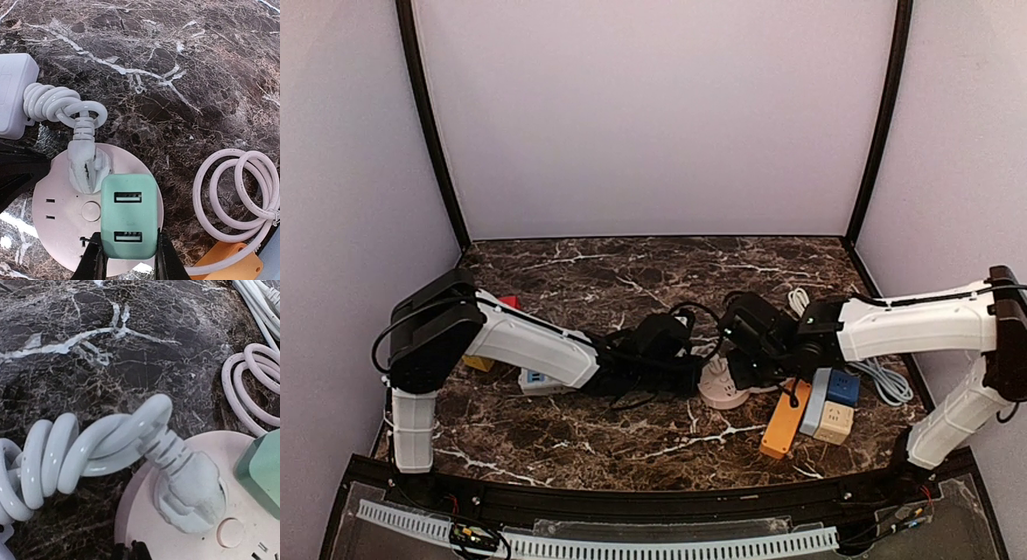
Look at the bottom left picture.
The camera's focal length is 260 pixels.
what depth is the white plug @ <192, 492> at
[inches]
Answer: 3.5 inches
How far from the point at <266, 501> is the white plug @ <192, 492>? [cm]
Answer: 4.1 centimetres
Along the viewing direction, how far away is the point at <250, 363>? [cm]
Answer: 19.0 centimetres
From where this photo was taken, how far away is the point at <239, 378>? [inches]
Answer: 7.5 inches
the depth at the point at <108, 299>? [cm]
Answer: 16.8 centimetres
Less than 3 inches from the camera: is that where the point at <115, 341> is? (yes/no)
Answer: no
